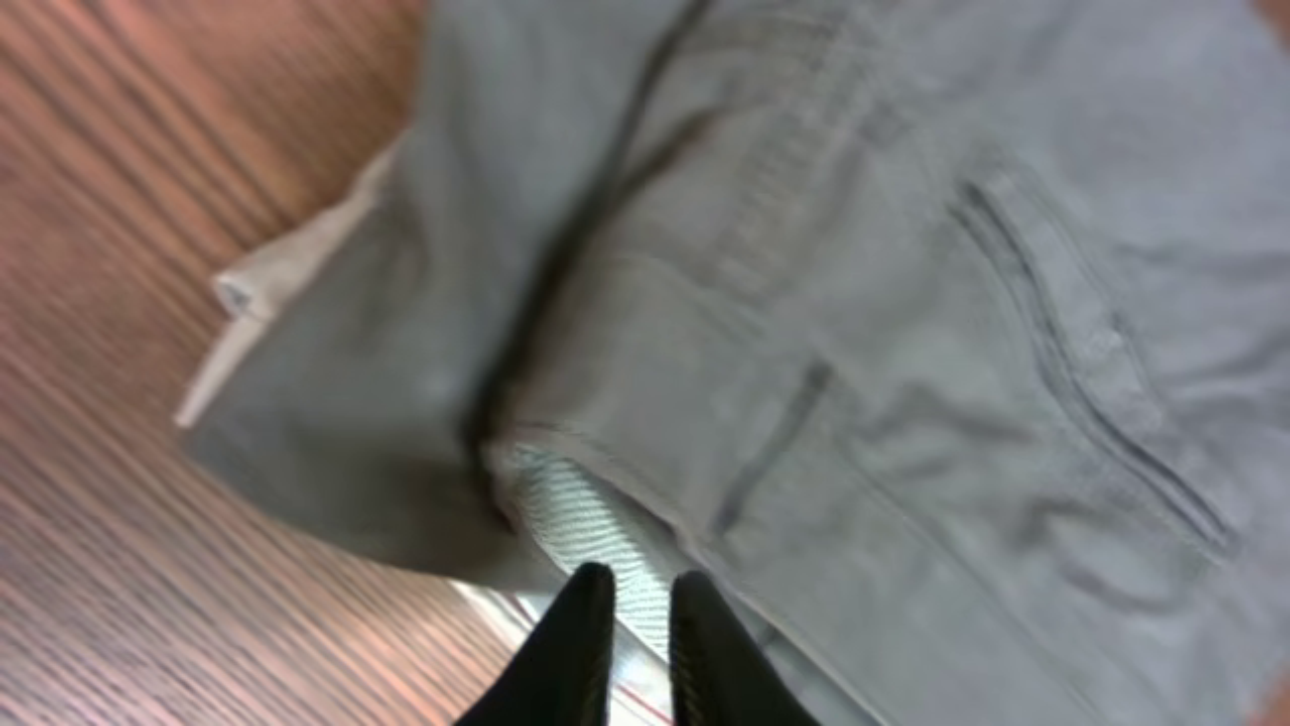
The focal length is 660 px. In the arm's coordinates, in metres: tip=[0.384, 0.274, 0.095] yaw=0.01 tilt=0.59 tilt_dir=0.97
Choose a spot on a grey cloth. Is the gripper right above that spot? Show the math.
Grey cloth: at (883, 230)
Where the gripper would land: (579, 540)
Gap right in the picture ≈ 0.074 m
Gap up in the picture ≈ 0.068 m
Picture right, in the arm's axes = (cos(yaw), sin(yaw)) = (cos(0.01), sin(0.01)) = (1.000, 0.010)
Picture up, in the arm's axes = (-sin(yaw), cos(yaw)) = (-0.010, 1.000)
Move = gap right × picture right + gap up × picture up = 0.074 × (1.000, 0.010) + 0.068 × (-0.010, 1.000) = (0.073, 0.069) m
Target = tip + move = (0.384, 0.274) + (0.073, 0.069) = (0.457, 0.343) m
Length of the move = √(0.073² + 0.069²) = 0.100 m
Lined up (within 0.02 m)? 0.100 ≥ 0.02, so no
